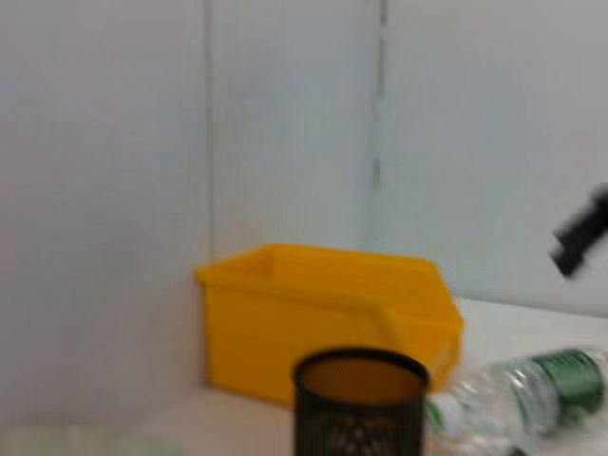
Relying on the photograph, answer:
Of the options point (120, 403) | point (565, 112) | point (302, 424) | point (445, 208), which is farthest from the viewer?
point (445, 208)

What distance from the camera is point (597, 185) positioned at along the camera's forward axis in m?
0.735

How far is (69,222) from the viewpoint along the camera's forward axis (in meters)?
0.403

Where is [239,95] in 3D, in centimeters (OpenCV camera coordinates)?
(-5.5, -13.0, 55.5)

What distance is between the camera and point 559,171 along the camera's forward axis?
75.2 cm

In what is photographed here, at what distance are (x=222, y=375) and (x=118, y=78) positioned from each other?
0.277 m

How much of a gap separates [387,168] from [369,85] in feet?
0.411

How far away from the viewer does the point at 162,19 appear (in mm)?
459

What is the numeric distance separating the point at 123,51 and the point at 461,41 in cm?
50.9

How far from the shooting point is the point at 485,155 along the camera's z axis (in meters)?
0.791

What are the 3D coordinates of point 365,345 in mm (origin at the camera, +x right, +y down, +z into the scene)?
(53, 89, 450)

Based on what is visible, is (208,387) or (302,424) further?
(208,387)

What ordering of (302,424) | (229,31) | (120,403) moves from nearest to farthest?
(302,424)
(120,403)
(229,31)

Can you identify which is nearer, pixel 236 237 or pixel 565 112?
pixel 236 237

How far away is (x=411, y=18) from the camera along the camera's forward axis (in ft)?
2.647

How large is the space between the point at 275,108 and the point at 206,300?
0.220 metres

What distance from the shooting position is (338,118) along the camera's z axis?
2.436 feet

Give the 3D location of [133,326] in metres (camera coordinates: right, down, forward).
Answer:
(-0.131, 0.077, 0.466)

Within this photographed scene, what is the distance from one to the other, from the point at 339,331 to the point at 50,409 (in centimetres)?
21.6

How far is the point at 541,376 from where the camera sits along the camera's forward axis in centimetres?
44.7

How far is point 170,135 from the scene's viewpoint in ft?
1.572

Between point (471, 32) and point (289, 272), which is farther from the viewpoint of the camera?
point (471, 32)

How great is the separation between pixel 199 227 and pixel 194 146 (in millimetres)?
73
